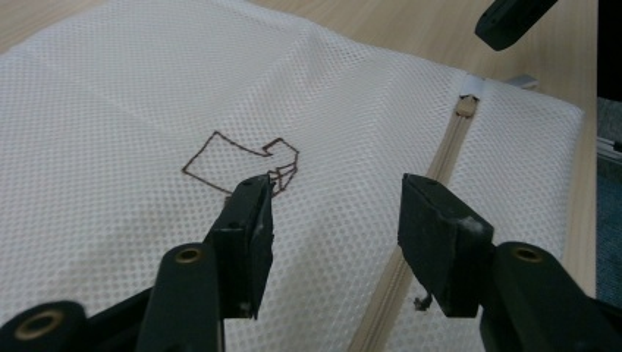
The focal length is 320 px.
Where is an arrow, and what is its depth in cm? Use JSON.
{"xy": [225, 163], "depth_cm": 18.9}
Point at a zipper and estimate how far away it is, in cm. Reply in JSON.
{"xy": [371, 333], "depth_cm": 14.0}
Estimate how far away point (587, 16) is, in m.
0.32
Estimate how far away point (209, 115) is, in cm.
21.0
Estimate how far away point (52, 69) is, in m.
0.23
